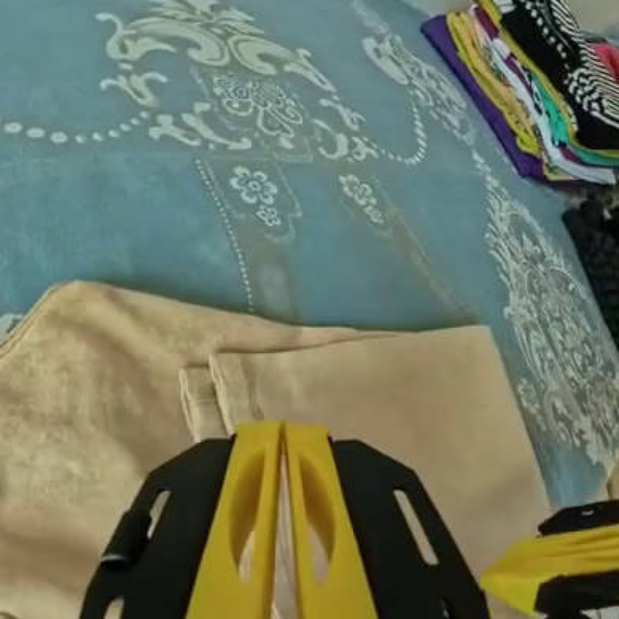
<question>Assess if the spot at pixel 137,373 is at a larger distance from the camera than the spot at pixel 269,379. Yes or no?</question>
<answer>No.</answer>
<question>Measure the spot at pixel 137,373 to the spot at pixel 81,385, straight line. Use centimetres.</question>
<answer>3.8 cm.</answer>
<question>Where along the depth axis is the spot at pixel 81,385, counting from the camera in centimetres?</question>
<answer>22.2 cm.</answer>
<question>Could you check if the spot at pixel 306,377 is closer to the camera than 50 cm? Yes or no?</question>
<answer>Yes.</answer>
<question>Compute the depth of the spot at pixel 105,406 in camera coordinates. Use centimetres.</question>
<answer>22.5 cm.</answer>
